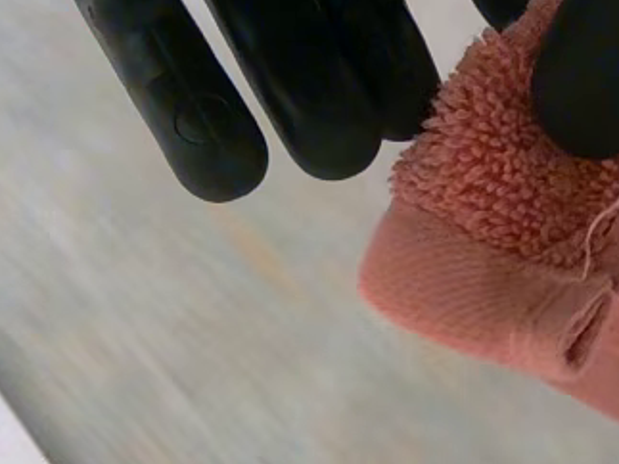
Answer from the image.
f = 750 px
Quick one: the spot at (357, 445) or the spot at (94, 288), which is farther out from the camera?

spot at (94, 288)

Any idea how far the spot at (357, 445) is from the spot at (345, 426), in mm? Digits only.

16

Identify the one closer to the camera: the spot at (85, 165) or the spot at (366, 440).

spot at (366, 440)

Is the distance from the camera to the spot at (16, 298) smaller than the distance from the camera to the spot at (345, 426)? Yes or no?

No

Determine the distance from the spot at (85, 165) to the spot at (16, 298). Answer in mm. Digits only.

121

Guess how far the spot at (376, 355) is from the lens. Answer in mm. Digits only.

554

